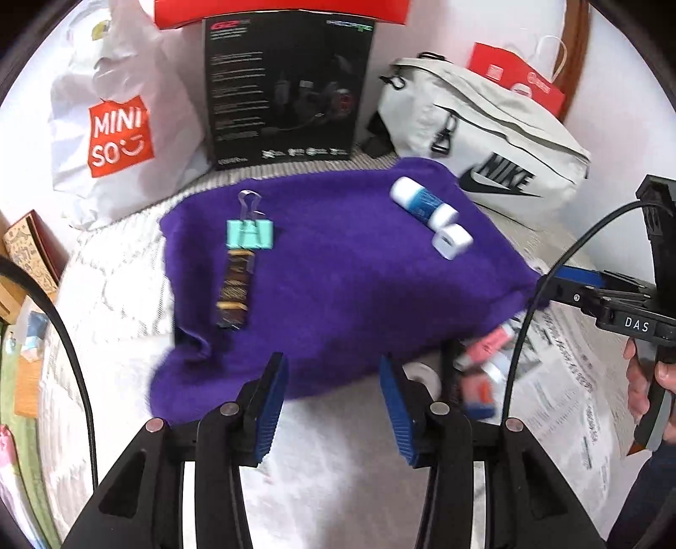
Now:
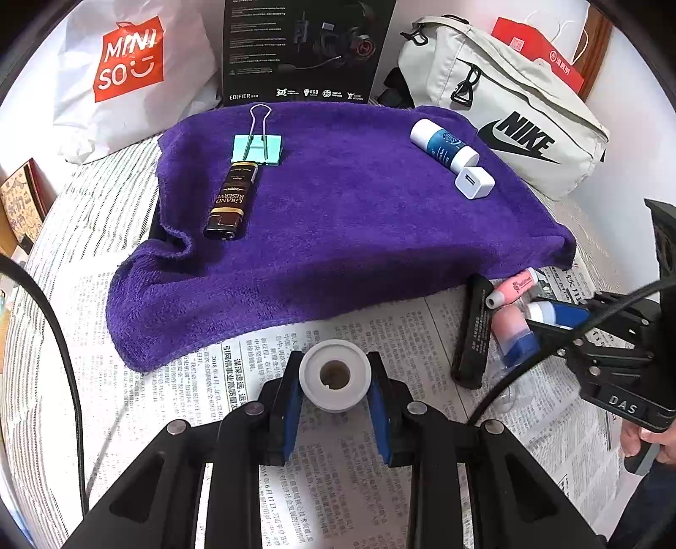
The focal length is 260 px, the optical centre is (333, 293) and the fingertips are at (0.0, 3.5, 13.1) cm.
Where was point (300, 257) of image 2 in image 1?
[298, 348]
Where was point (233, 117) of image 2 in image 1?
[224, 199]
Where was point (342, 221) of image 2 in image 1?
[332, 307]
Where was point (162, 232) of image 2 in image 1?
[181, 333]
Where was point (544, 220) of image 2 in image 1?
[520, 272]
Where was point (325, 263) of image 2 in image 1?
[318, 353]
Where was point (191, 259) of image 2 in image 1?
[209, 358]
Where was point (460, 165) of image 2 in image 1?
[438, 225]
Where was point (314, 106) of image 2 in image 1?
[300, 178]
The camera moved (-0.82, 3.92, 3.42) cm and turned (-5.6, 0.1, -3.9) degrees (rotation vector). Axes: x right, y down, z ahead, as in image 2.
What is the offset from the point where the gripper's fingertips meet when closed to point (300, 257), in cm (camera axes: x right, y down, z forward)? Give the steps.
In image 1: (298, 348)
Lens distortion: small
Corrected for the turn = (298, 348) rotated by (5.6, -0.1, 3.9) degrees = (295, 319)
Shift in y = 319 - 257 = 62 px
Pixels from centre = 319 - 293 = 26 px
Depth = (focal length * move down - pixels from centre * move ahead) / shift = (260 * 3.92 - 26 * 3.42) / 62 = (1019.2 - 88.92) / 62 = 930.28 / 62 = 15.0 cm
Right of the camera = (x - centre x) * depth / focal length = (300 - 333) * 15.0 / 260 = -1.9 cm
Down from the camera = (y - centre y) * depth / focal length = (257 - 293) * 15.0 / 260 = -2.1 cm
Offset = (right, down, depth) - fingertips = (-1.9, -2.1, 15.0) - (0.0, 3.5, 13.1) = (-1.9, -5.6, 1.9) cm
Between the fingers? no
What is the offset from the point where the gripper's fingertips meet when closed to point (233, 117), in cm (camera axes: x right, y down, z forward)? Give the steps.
In image 1: (224, 199)
Lens distortion: too large to triangulate
Depth: about 19.3 cm
Right of the camera: about -9.6 cm
Down from the camera: about -16.9 cm
Offset = (right, down, depth) - fingertips = (-9.6, -16.9, 19.3) - (0.0, 3.5, 13.1) = (-9.6, -20.4, 6.2) cm
Between the fingers? no
